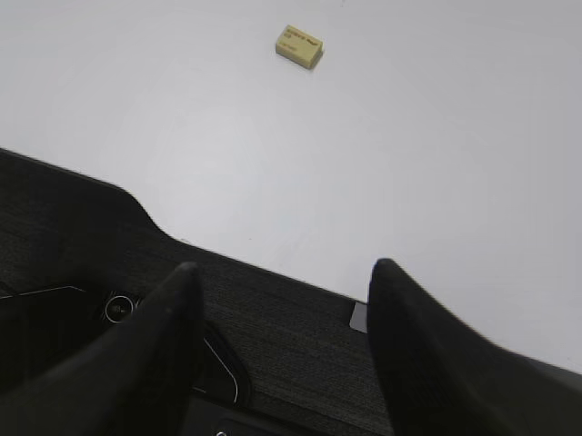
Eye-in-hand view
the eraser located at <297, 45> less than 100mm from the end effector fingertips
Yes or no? no
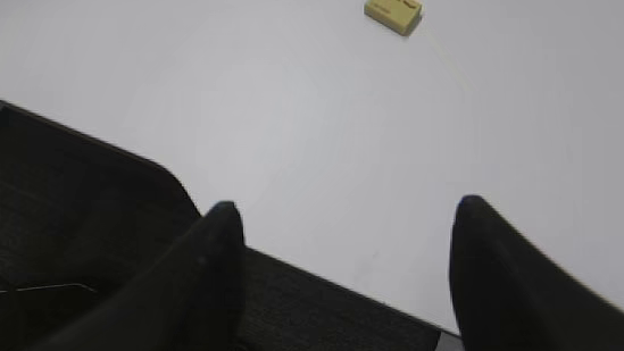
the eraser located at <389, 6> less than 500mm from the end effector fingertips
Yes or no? yes
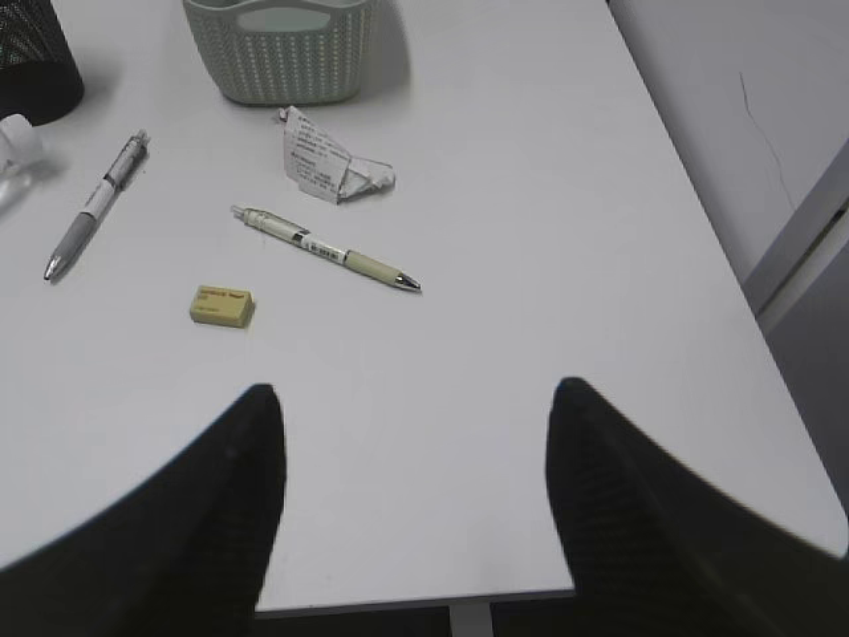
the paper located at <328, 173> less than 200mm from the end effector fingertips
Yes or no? no
